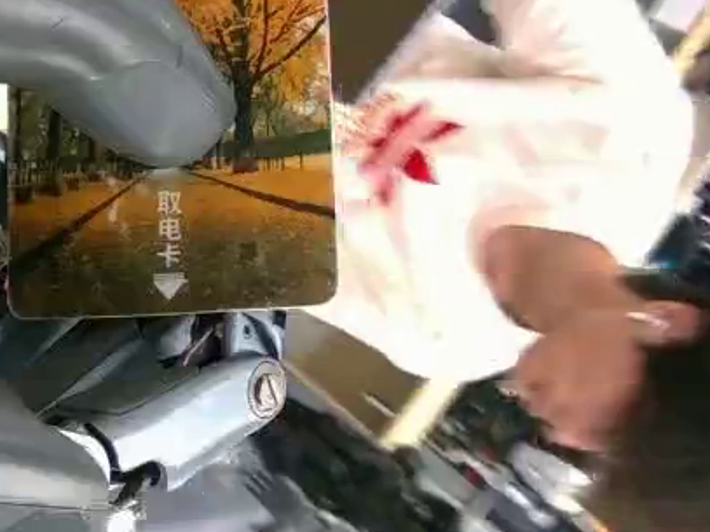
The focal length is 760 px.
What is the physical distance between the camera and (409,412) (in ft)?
8.140

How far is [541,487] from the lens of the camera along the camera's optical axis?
3.662 metres

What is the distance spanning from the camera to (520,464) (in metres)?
3.735

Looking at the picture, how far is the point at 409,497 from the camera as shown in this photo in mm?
1902

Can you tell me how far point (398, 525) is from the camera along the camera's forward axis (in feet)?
6.019

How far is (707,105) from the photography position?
267.5 cm

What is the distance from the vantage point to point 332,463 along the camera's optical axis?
194.2 cm

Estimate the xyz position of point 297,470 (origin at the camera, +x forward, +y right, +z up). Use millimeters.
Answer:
(1935, -153, -511)

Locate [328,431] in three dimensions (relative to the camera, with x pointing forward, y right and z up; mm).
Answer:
(2030, -78, -432)

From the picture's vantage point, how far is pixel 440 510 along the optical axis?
6.267 ft

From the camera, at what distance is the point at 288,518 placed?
180.0 centimetres
